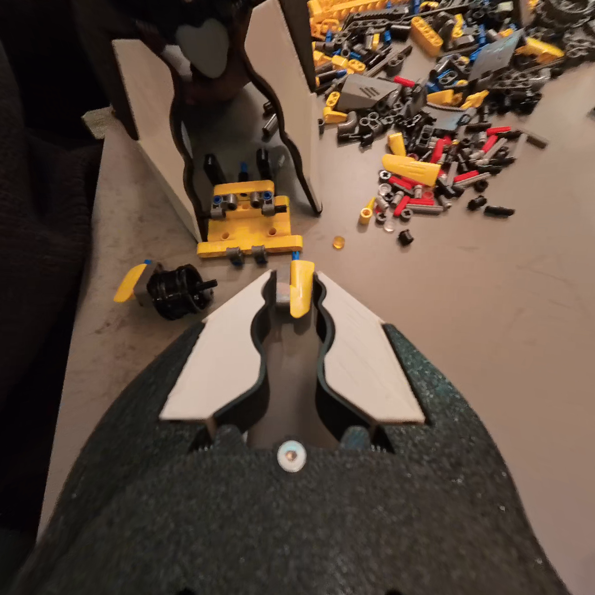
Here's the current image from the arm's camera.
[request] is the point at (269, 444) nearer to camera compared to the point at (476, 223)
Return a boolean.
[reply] True
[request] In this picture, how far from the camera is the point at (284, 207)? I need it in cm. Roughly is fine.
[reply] 16
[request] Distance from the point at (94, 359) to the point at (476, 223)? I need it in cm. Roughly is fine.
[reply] 26
